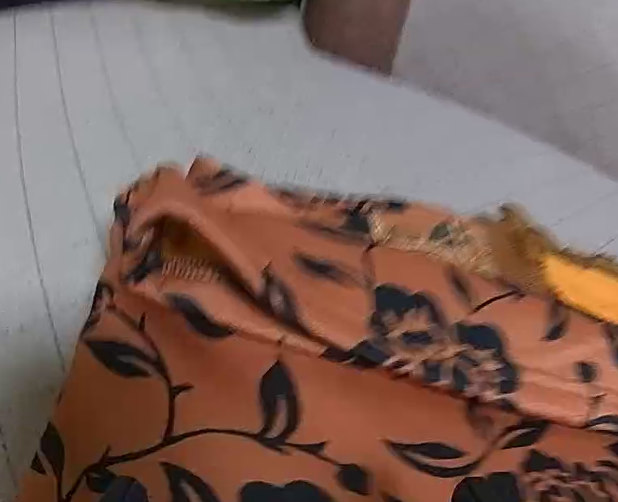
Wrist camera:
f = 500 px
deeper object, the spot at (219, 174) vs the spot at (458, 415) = The spot at (219, 174)
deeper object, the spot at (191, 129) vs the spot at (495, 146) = The spot at (495, 146)
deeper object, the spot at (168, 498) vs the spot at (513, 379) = The spot at (513, 379)
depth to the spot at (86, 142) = 26.2 cm
